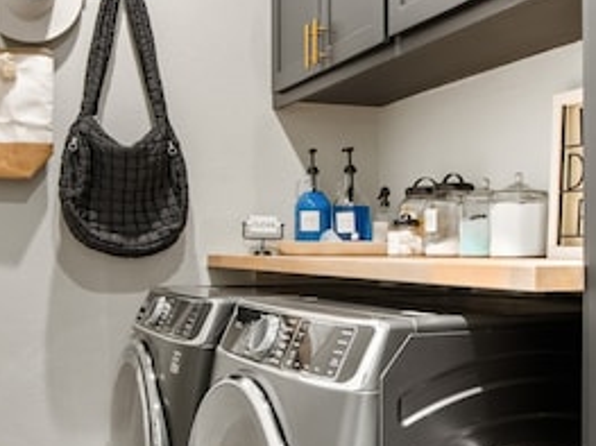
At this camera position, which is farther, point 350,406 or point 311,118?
point 311,118

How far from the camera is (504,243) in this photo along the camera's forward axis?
2.02 metres

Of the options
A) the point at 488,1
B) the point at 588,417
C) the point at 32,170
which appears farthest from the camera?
the point at 32,170

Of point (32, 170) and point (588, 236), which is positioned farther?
point (32, 170)

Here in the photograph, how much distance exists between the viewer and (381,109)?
10.8ft

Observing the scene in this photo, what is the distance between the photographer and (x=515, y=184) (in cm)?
226

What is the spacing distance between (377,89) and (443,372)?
147cm

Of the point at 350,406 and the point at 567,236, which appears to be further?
the point at 567,236

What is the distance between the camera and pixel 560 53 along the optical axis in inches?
89.0

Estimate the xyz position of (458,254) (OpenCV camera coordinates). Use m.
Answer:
(0.38, 0.08, 2.23)

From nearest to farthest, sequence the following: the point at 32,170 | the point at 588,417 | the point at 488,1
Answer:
the point at 588,417 → the point at 488,1 → the point at 32,170

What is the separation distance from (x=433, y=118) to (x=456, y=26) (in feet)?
2.85

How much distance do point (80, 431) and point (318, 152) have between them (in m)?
1.21

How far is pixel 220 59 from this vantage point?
3145mm

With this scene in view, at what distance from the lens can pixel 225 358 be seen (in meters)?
2.04

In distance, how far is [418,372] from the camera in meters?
1.57

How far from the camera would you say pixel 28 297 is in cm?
291

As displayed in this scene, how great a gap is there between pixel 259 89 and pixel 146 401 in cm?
122

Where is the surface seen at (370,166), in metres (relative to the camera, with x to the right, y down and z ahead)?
(0.25, -0.20, 3.29)

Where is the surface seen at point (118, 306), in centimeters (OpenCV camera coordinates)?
(-57, 27, 300)

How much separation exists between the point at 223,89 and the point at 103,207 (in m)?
0.57

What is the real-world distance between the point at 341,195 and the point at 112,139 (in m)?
0.79

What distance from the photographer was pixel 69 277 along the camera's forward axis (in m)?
2.95
